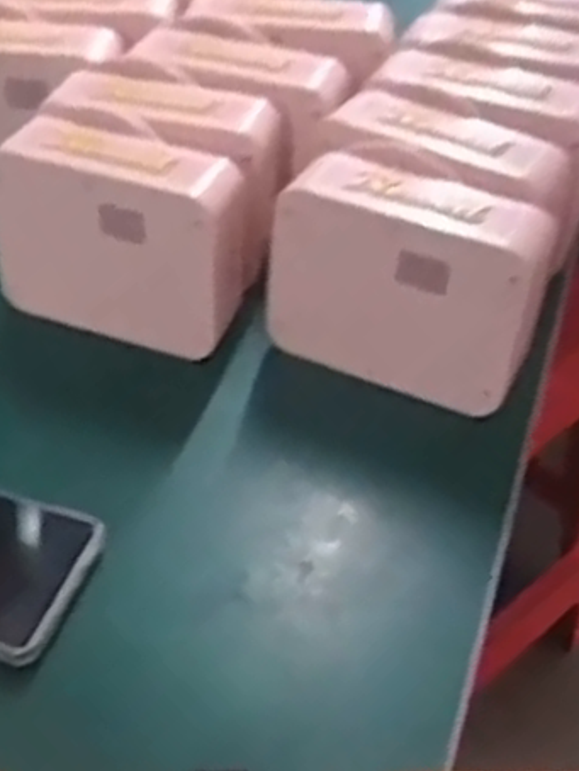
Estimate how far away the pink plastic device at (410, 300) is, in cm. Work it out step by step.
Endpoints: (272, 230), (540, 311)
True size ≈ 13.8 cm
Size in the image = √((540 - 272)² + (311 - 230)²) = 280 px
Focal length ≈ 1110 px
Distance = focal length · true size / size in the image = 1110 · 13.8 / 280 = 54.7 cm
